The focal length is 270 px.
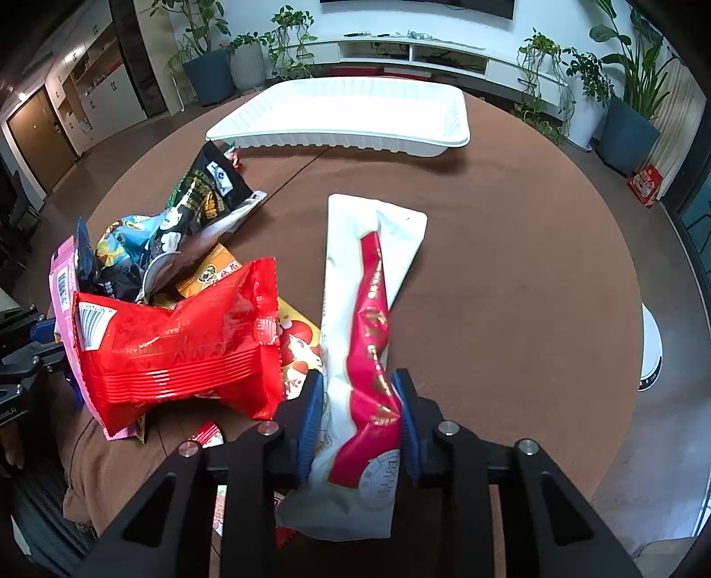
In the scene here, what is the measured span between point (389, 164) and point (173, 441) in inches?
9.51

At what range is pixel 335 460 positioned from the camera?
0.082 m

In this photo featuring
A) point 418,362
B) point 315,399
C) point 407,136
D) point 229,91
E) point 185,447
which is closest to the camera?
point 185,447

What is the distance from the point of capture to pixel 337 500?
0.077 m

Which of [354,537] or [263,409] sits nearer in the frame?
[354,537]

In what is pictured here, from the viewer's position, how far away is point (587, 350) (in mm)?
117

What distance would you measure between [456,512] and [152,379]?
10.8cm

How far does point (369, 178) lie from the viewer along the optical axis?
19.2 cm

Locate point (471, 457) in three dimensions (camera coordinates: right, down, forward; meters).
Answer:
(0.030, 0.040, 0.061)

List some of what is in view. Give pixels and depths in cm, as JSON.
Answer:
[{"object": "white ribbed tray", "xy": [356, 129], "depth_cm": 18.5}]

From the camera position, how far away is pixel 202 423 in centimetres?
11.0

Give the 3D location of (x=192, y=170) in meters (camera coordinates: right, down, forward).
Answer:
(-0.099, -0.083, 0.125)

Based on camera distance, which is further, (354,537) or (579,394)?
(579,394)

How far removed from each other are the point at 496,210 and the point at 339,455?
0.609 ft

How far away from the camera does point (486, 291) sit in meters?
0.141

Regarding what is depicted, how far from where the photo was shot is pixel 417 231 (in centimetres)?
13.1

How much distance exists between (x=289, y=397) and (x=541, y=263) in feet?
0.556

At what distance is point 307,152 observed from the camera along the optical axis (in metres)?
0.214
